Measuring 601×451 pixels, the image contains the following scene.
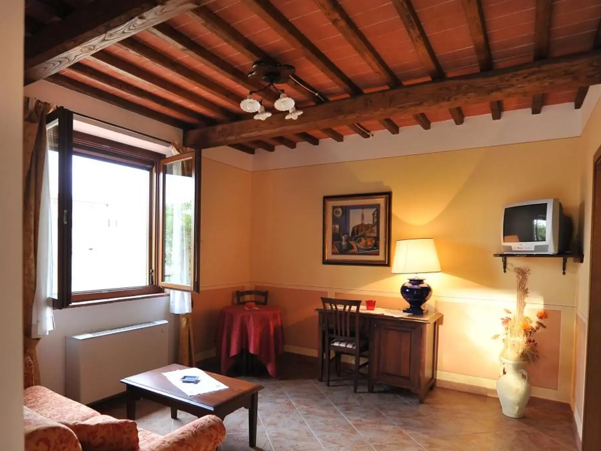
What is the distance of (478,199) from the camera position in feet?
13.7

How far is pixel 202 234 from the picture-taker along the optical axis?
15.2ft

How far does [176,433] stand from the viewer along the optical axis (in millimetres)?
1636

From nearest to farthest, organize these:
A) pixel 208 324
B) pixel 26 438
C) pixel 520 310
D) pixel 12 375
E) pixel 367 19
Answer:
1. pixel 12 375
2. pixel 26 438
3. pixel 367 19
4. pixel 520 310
5. pixel 208 324

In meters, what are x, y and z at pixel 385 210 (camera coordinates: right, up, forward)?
(0.99, 0.15, 4.63)

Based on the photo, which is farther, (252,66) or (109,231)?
(109,231)

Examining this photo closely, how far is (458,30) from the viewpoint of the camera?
2.76m

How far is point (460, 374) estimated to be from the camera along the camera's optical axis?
408 centimetres

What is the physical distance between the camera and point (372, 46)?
2942 mm

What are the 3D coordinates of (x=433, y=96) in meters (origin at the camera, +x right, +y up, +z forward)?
(1.10, 1.05, 3.38)

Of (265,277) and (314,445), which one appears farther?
(265,277)

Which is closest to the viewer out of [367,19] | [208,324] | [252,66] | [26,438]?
[26,438]

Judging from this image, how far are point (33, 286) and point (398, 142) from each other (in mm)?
3972

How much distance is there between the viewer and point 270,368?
422 cm

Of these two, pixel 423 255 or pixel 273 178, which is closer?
pixel 423 255

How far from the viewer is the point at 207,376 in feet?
9.15

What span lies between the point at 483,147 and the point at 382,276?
175cm

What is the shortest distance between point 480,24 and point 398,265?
7.36 ft

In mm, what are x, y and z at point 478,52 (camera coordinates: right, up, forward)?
(1272, 1226, 2980)

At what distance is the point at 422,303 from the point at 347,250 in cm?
120

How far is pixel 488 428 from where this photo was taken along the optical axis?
125 inches

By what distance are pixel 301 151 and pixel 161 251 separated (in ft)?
7.62

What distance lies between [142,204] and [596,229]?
4.11 m
